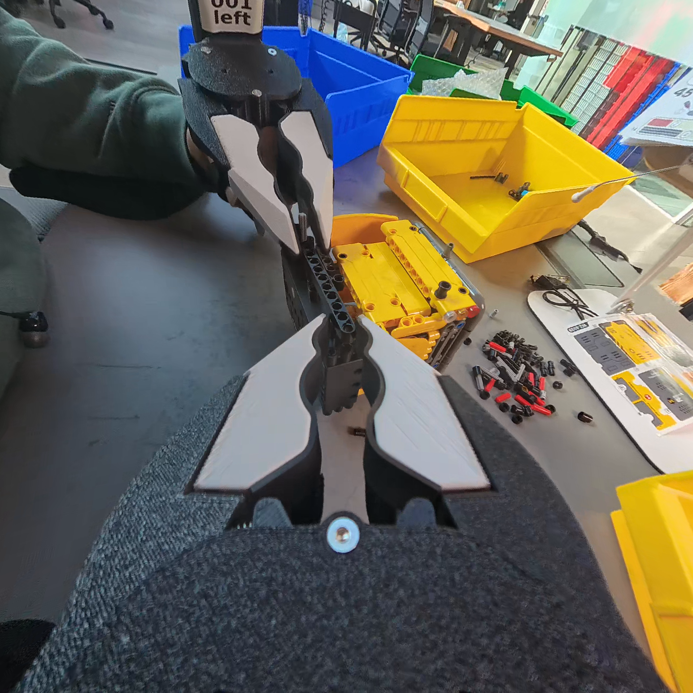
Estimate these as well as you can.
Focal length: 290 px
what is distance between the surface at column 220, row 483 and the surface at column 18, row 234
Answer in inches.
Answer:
11.1
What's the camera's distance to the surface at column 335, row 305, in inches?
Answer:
6.0
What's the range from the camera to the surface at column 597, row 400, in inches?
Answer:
11.1
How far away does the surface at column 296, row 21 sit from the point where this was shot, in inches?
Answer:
85.0
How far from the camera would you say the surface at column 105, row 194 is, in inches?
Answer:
10.8
